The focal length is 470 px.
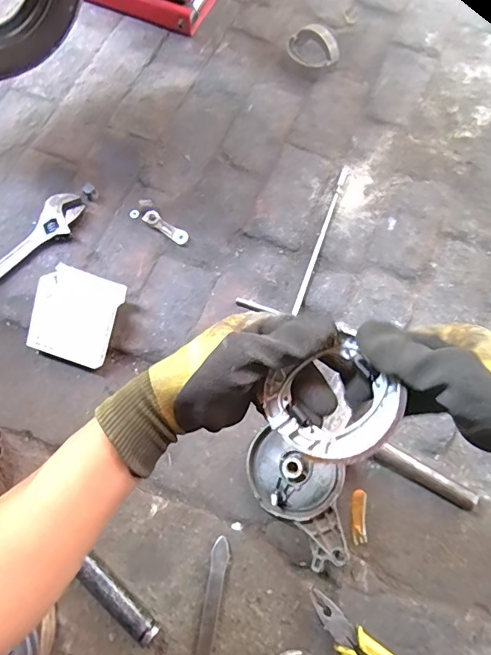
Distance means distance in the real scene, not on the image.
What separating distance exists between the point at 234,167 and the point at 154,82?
24.3 centimetres

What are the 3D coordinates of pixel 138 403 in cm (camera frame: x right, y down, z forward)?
(-7.8, 5.6, 34.5)

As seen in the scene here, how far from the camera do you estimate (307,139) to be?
832 mm

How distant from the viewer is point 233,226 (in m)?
0.77

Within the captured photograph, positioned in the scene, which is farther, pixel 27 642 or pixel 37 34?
pixel 37 34

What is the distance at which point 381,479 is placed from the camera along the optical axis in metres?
0.64

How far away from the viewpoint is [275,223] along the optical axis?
2.525 ft

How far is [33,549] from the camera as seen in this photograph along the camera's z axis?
31.5 centimetres

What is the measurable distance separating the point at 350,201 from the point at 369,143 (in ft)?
0.43

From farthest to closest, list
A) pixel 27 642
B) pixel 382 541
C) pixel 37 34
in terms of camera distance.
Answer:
1. pixel 37 34
2. pixel 382 541
3. pixel 27 642

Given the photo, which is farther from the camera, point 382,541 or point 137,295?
point 137,295

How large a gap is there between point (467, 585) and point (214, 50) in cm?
96.6

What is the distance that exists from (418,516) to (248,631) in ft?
0.85

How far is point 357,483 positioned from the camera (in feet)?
2.10

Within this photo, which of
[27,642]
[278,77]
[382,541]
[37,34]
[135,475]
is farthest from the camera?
[278,77]

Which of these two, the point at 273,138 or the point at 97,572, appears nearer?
the point at 97,572

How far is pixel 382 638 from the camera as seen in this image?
560 millimetres

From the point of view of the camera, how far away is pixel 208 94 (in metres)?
0.86

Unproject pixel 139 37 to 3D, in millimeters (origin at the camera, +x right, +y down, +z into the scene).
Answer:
(-203, -554, 898)

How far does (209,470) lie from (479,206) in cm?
62.5

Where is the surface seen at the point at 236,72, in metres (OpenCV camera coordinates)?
(-0.017, -0.477, 0.880)

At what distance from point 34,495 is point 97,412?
0.227 ft

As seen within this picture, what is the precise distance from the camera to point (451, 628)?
1.850 ft
